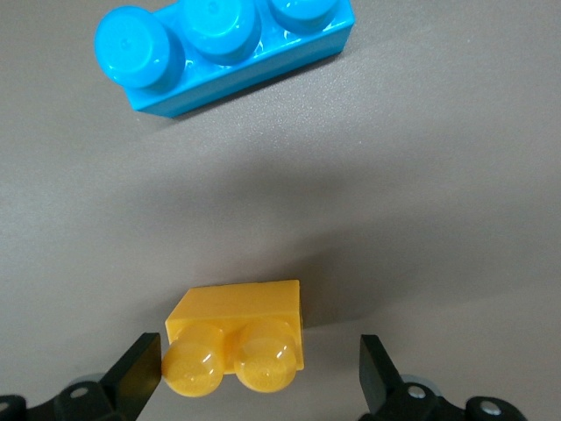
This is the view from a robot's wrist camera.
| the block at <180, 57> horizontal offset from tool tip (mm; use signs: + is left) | 28 |
